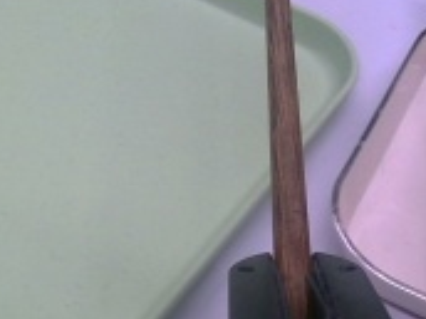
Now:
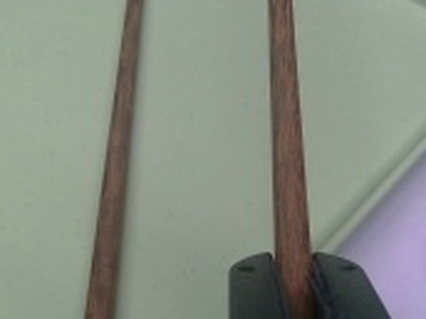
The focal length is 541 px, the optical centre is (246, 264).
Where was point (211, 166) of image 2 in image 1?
[86, 203]
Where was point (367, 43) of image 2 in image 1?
[233, 74]
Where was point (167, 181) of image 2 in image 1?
[43, 221]
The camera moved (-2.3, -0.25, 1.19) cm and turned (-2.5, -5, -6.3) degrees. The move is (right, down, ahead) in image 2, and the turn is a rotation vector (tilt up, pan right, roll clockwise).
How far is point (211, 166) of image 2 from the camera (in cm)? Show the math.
In image 1: (86, 203)
Lens distortion: small
Corrected for the turn = (86, 203) rotated by (2.5, 5, 6.3) degrees = (144, 166)
Parallax in x = 144 - 211 = -67 px
Pixels from centre = 144 - 246 = -102 px
Depth = (focal length · move right - pixels from centre · move ahead) / parallax = (541 · (-2.3) - (-102) · 1.19) / (-67) = (-1244.3 - (-121.38)) / (-67) = -1122.92 / (-67) = 16.8 cm
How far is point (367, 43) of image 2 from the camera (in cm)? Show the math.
In image 1: (233, 74)
Lens distortion: small
Corrected for the turn = (233, 74) rotated by (2.5, 5, 6.3) degrees = (303, 49)
Parallax in x = 303 - 367 = -64 px
Pixels from centre = 303 - 246 = 57 px
Depth = (focal length · move right - pixels from centre · move ahead) / parallax = (541 · (-2.3) - 57 · 1.19) / (-64) = (-1244.3 - 67.83) / (-64) = -1312.13 / (-64) = 20.5 cm
